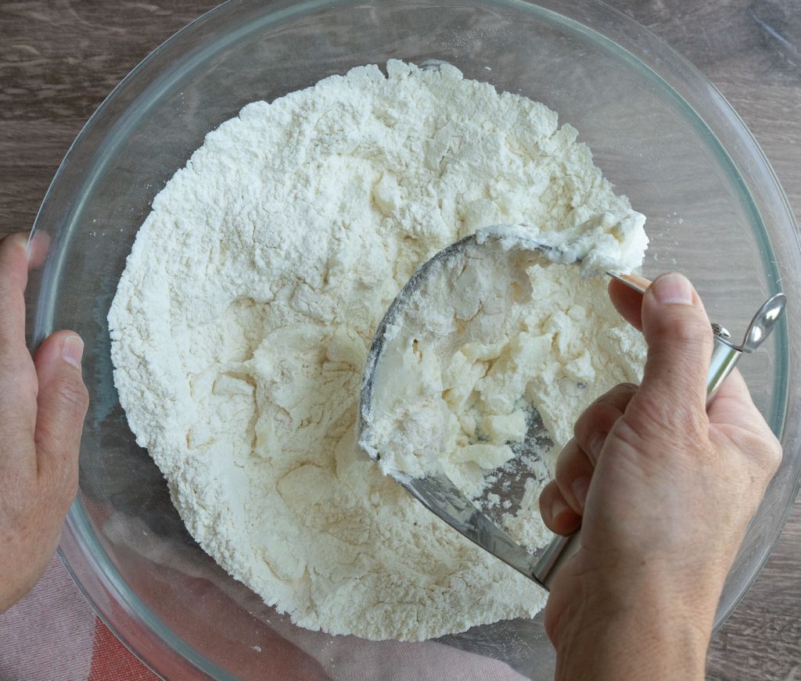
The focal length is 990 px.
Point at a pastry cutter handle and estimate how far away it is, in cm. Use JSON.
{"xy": [713, 382], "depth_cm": 29.1}
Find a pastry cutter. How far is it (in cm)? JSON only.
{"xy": [443, 487], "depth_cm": 35.8}
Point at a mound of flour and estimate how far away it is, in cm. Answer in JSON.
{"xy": [309, 320], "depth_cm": 36.7}
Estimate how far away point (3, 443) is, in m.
0.317
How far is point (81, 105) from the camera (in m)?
0.377
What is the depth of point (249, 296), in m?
0.367
